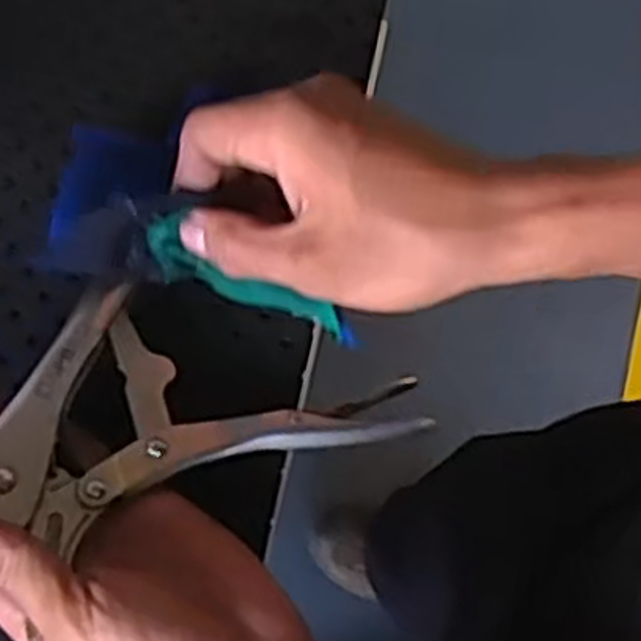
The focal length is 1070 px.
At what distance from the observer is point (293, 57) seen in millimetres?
539

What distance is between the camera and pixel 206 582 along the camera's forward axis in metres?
0.40

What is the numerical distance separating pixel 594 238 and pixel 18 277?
0.832 ft

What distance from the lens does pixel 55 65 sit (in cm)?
53.0

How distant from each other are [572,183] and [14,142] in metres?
0.27

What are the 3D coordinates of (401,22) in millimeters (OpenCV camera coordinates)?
(174, -657, 2401)

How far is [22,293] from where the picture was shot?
48.1 cm

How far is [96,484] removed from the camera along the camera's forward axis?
415 mm

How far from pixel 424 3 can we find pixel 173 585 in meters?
2.12

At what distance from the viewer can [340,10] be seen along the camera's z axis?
55.5 cm

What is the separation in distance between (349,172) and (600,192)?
0.296 ft

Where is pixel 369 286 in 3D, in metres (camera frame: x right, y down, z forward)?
(0.018, -0.013, 0.407)

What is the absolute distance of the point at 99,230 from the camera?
45.7 centimetres

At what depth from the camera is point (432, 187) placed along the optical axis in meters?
0.40

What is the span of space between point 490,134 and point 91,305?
2193 mm

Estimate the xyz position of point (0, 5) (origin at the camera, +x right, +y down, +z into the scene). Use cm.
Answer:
(-16.4, -16.2, 53.9)

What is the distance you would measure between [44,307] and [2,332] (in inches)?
0.88

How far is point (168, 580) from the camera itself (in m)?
0.40
